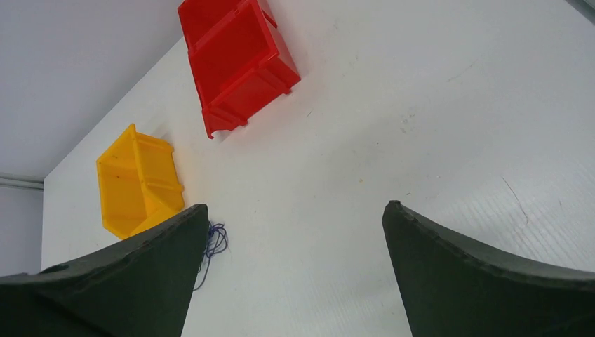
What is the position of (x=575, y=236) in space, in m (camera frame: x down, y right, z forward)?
(0.055, 0.237, 0.256)

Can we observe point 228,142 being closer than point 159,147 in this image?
Yes

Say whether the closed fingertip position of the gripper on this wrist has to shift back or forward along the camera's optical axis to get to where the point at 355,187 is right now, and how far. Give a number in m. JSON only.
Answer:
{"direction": "forward", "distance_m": 0.220}

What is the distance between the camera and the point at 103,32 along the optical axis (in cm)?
61.2

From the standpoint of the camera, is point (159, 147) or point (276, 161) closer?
point (276, 161)

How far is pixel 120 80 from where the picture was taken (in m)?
0.711

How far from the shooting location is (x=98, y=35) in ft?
2.007

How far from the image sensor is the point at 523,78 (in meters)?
0.301

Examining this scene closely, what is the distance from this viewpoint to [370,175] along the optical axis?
14.28 inches

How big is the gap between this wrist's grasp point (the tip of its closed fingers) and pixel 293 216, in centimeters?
26.1

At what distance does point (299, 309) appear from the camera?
0.373 m

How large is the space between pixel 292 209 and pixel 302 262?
0.070 meters

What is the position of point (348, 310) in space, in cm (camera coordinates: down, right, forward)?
(15.8, 5.7, 34.2)

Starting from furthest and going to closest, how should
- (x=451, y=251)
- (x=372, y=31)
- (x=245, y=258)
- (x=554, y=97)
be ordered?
(x=245, y=258) > (x=372, y=31) > (x=554, y=97) > (x=451, y=251)

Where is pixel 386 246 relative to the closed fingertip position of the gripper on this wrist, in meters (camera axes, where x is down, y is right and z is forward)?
(0.066, 0.099, 0.186)

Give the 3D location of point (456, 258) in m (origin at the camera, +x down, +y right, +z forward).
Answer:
(0.023, 0.043, 0.081)

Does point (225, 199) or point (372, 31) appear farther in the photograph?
point (225, 199)

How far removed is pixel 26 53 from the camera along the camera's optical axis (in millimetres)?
598

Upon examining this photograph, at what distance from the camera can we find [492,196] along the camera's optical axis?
293 mm

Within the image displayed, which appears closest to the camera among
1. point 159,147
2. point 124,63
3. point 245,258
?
point 245,258

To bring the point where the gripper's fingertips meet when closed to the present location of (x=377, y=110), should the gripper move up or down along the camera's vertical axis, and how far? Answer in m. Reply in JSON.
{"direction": "up", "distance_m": 0.093}

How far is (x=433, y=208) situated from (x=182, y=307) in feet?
0.910

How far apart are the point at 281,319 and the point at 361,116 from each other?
10.96 inches

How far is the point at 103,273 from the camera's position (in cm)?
6.9

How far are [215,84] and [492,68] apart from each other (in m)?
0.387

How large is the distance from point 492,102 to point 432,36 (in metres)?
0.110

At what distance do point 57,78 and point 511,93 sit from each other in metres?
0.835
